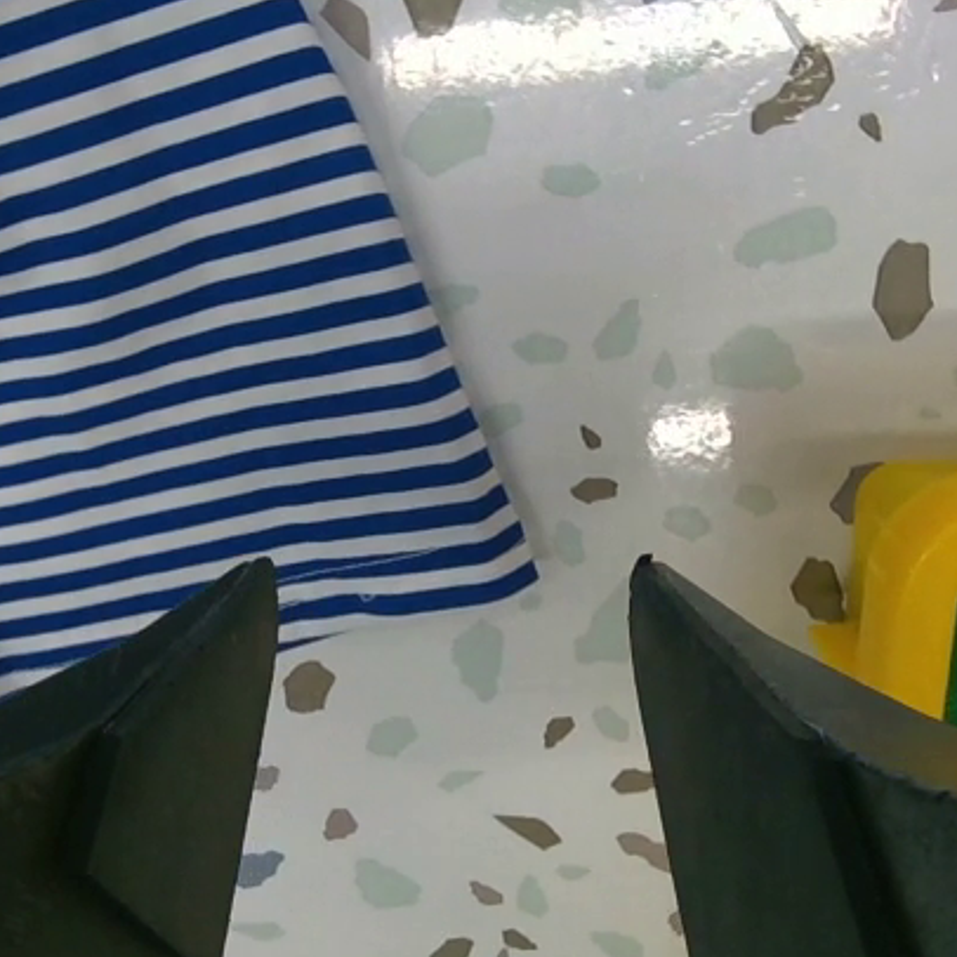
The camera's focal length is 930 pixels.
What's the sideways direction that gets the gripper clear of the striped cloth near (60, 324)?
right

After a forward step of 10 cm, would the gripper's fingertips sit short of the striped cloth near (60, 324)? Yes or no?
no

